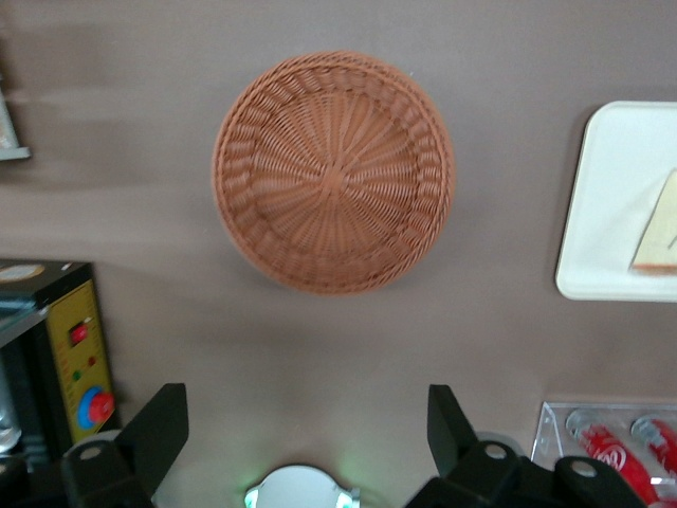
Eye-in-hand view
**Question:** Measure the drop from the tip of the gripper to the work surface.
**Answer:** 418 mm

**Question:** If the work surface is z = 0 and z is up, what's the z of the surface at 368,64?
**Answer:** 59 mm

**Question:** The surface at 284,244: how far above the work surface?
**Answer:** 17 mm

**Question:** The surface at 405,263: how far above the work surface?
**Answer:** 56 mm

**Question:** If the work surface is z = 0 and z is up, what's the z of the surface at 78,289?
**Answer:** 44 mm

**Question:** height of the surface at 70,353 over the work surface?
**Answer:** 86 mm

